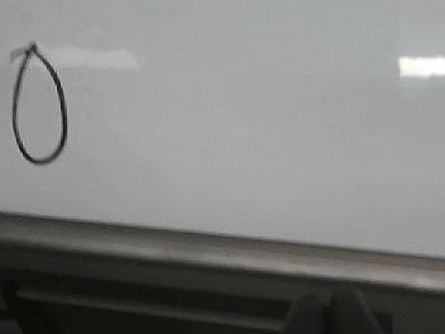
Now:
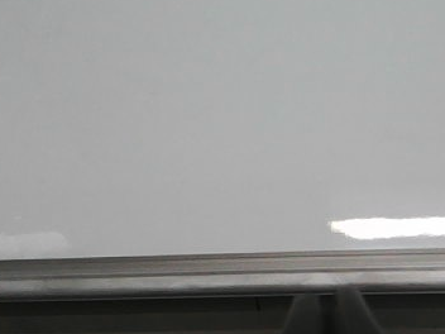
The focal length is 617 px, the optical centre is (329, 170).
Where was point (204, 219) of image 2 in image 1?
[313, 209]
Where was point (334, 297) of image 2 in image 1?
on the gripper
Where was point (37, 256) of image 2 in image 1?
[159, 224]
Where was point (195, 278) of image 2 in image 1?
[304, 265]
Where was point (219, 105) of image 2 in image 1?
[331, 99]
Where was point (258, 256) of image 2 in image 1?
[364, 249]
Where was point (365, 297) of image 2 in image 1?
out of view
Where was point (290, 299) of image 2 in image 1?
[392, 289]
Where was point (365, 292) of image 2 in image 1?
out of view
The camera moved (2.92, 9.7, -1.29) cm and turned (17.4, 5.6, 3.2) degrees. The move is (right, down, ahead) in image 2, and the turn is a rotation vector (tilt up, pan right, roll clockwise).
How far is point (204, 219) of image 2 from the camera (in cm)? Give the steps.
Same point in image 1: (313, 209)
Lens distortion: small
Without the rotation = (313, 209) rotated by (-17.4, -5.6, -3.2) degrees = (257, 411)
Shift in y = 411 - 219 = 192 px
Pixels from centre = 411 - 170 = 241 px
Depth = (focal length · move down - pixels from centre · move ahead) / shift = (617 · 9.7 - 241 · (-1.29)) / 192 = (5984.9 - (-310.89)) / 192 = 6295.79 / 192 = 32.8 cm
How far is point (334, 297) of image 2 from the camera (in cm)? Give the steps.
Same point in image 1: it moves with the camera, so can't triangulate
Estimated depth ≈ 10.9 cm
